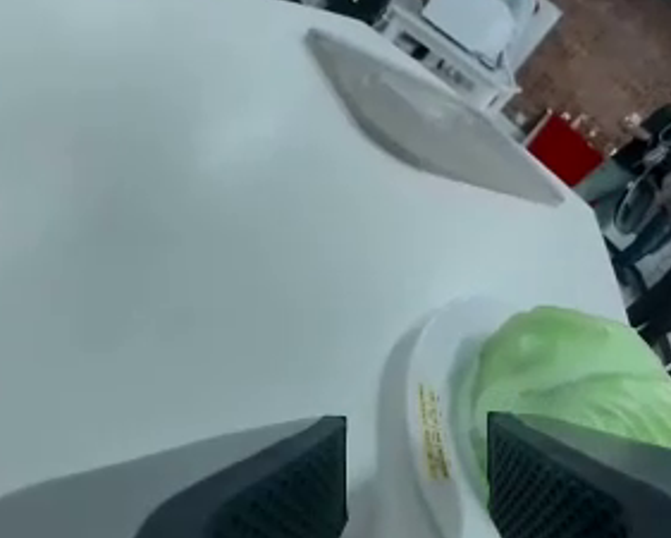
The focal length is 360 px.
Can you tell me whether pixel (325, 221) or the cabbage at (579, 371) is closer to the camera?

The cabbage at (579, 371)

